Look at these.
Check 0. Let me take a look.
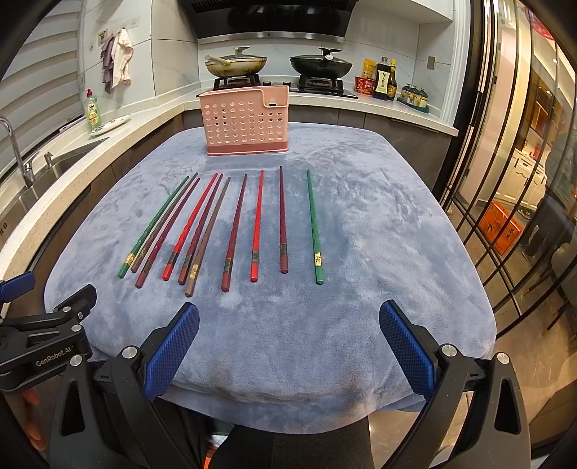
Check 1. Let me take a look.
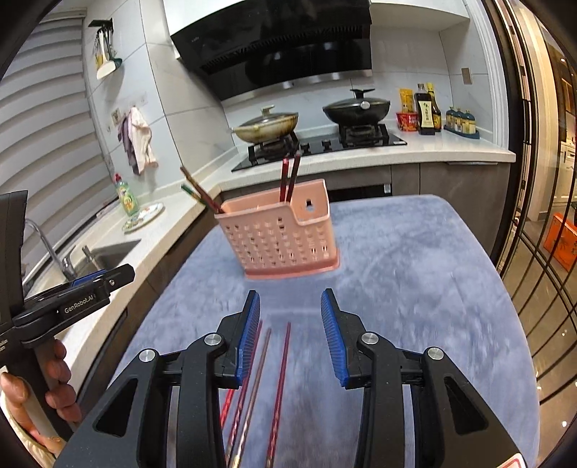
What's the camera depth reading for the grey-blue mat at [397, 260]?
around 14.3 inches
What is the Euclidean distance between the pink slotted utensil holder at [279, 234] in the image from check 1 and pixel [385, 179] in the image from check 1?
around 23.3 inches
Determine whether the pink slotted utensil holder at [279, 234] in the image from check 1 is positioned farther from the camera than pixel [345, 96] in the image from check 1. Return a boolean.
false
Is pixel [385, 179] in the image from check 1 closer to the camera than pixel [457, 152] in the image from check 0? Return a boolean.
true
